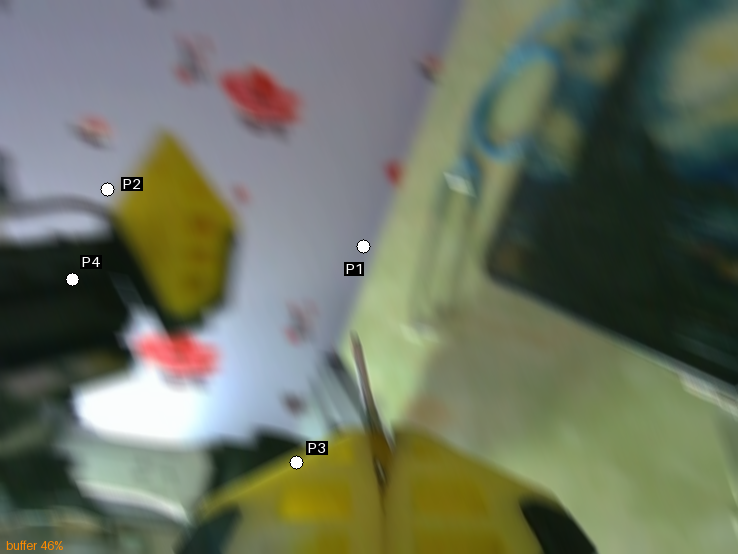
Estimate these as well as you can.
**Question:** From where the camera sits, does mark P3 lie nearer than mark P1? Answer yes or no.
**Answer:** Yes.

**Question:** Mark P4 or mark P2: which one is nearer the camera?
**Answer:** In the depth comparison of mark P4 and mark P2, the closer one is mark P4.

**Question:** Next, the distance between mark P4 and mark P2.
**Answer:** The distance separating mark P4 and mark P2 is roughly 0.524 m.

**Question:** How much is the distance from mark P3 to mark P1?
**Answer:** Between mark P3 and mark P1, the distance is 0.657 m.

